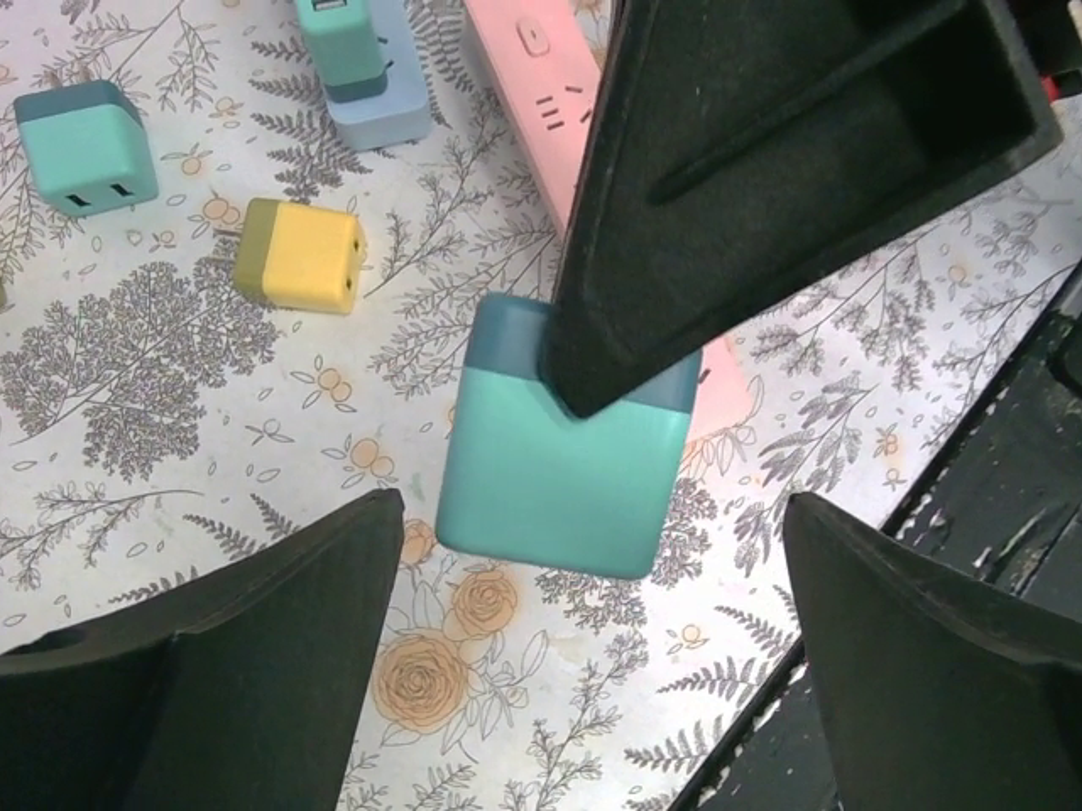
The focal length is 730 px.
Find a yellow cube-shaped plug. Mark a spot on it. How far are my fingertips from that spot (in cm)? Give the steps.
Where the fingertips would meet: at (595, 505), depth ≈ 14.9 cm
Yellow cube-shaped plug: at (300, 245), depth ≈ 30.2 cm
Forward = object depth − fingertip depth = 30.2 − 14.9 = 15.3 cm
Right of the fingertips ≈ -12.5 cm
Down from the fingertips ≈ -8.9 cm
Distance = √(forward² + right² + down²) = √(15.3² + (-12.5)² + (-8.9)²) = 21.7 cm
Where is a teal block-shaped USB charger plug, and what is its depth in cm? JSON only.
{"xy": [81, 125], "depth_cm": 30.1}
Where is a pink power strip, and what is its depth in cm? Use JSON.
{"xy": [540, 59], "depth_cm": 32.2}
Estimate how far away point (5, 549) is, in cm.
29.4
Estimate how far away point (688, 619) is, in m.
0.318
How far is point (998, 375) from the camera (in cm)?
36.0
